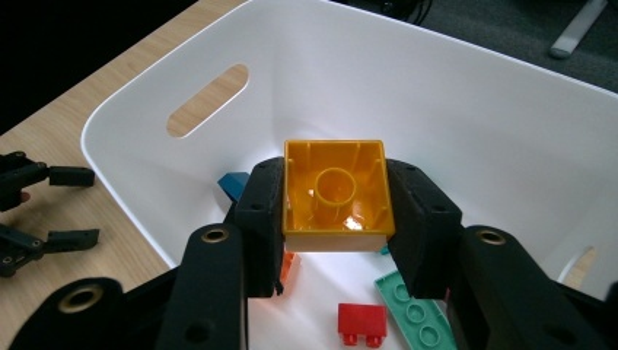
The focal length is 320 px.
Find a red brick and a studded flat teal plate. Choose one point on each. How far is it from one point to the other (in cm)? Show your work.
Red brick: at (362, 323), depth ≈ 20.9 cm
Studded flat teal plate: at (413, 309), depth ≈ 22.1 cm
Difference in the image plane ≈ 3.8 cm
Depth difference = 22.1 − 20.9 = 1.2 cm
Straight-line distance = √(difference in the image plane² + depth difference²) = √(3.8² + 1.2²) = 4.0 cm
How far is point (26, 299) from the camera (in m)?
0.30
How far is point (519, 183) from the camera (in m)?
0.20
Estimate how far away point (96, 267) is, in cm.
30.2
